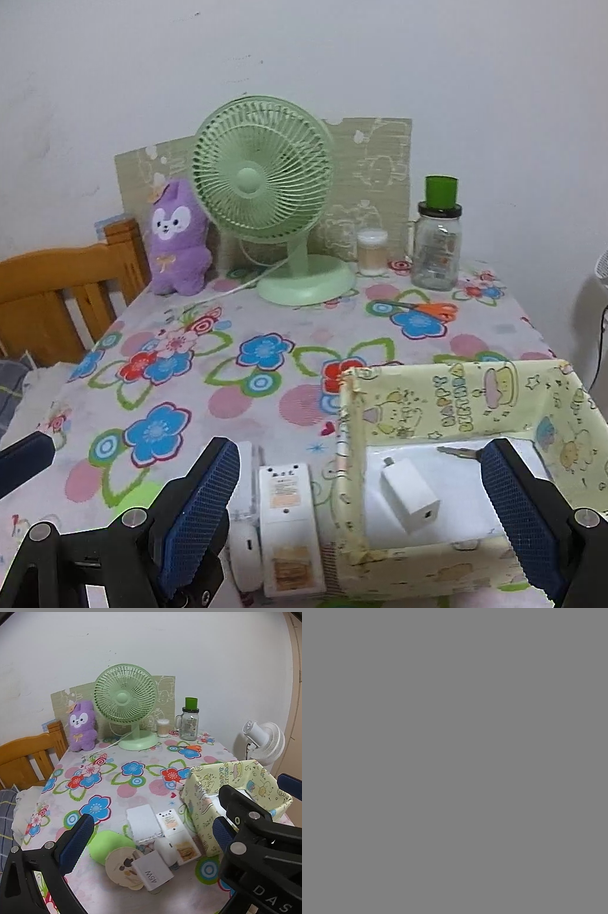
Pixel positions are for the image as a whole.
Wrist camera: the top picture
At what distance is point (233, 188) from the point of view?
466 mm

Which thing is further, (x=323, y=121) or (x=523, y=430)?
(x=323, y=121)

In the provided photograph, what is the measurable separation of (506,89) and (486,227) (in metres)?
0.294

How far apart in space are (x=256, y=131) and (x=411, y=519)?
0.450m

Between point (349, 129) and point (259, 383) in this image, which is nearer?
point (259, 383)

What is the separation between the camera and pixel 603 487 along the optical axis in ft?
0.528

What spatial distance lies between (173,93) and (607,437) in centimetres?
80.8

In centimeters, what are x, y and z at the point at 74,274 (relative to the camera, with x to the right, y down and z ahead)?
(-55.7, -8.8, 74.8)

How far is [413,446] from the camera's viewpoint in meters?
0.295

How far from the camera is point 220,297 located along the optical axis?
0.642 m

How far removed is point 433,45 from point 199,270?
60.1 centimetres

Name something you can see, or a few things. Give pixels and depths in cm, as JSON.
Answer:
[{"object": "key", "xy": [460, 451], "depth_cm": 28.4}, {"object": "white charger cube", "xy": [410, 497], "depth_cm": 22.2}, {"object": "pale yellow patterned box", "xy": [486, 397], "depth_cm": 26.7}]

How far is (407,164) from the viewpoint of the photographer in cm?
62.8

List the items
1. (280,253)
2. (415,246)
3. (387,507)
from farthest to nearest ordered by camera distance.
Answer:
1. (280,253)
2. (415,246)
3. (387,507)

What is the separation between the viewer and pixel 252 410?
38.5 centimetres

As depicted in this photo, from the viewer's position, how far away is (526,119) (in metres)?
0.543

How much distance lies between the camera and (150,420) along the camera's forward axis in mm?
386

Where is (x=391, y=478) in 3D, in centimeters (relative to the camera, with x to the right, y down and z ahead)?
(6.2, 12.8, 24.0)
